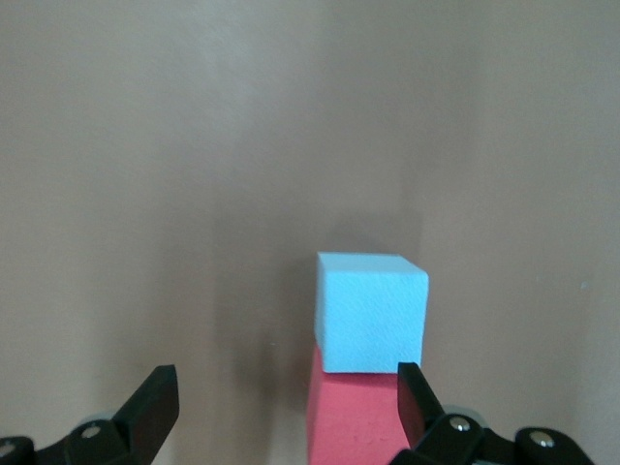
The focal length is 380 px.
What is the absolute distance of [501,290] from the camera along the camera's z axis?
28.2 cm

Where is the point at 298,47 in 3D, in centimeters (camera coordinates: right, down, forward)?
(-0.9, -12.6, 25.3)

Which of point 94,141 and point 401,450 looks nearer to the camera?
point 401,450

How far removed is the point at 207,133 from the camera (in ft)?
0.841

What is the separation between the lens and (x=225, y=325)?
0.270 meters

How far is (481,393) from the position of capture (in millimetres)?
292

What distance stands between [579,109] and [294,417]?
1.000 ft

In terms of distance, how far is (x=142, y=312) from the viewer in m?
0.266

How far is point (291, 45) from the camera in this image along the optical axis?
0.253 metres

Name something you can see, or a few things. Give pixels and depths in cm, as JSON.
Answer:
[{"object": "light blue cube", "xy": [369, 310], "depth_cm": 20.5}]

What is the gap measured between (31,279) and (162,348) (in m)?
0.103

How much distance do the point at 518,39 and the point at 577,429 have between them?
30.1cm

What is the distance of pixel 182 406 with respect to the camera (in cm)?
27.7

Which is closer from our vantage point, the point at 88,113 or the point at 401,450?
the point at 401,450

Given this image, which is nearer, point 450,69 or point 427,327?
point 450,69

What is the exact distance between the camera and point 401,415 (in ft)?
0.459

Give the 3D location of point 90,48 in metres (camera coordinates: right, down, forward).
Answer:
(-0.148, -0.123, 0.247)

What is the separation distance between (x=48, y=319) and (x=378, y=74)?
28.9cm
